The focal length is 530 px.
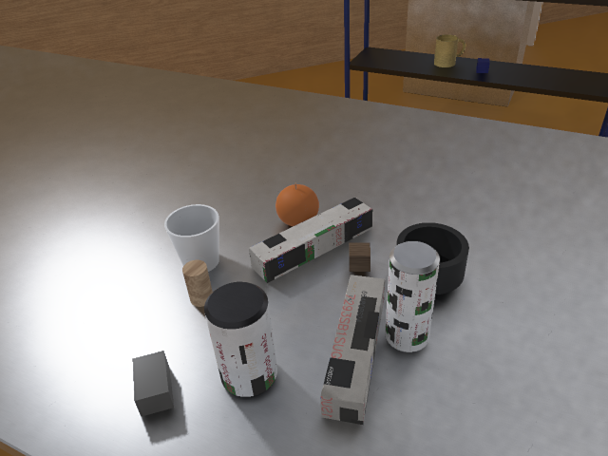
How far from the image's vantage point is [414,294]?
0.572 m

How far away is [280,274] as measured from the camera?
0.750 meters

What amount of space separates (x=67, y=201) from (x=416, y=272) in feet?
2.157

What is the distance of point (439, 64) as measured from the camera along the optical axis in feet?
5.877

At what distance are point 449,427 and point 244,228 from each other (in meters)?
0.432

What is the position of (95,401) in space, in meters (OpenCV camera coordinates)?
(-0.237, 0.197, 0.606)

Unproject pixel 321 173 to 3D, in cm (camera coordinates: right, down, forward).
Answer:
(3.2, -9.8, 96.2)

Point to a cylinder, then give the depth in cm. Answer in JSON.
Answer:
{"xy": [197, 282], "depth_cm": 68.8}

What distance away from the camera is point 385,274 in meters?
0.745

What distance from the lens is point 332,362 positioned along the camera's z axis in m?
0.584

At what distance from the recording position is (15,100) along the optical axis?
1300 millimetres

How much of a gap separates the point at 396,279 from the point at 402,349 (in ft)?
0.348

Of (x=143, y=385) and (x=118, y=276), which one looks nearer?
(x=143, y=385)

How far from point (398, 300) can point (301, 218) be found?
262 mm

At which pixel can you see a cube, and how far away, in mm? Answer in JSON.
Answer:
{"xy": [359, 256], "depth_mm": 735}

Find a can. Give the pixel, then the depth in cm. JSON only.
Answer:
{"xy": [410, 295], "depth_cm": 57.4}

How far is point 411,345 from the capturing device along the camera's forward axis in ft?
2.045

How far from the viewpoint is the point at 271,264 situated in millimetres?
729

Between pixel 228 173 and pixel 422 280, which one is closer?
pixel 422 280

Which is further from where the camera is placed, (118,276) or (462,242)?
(118,276)
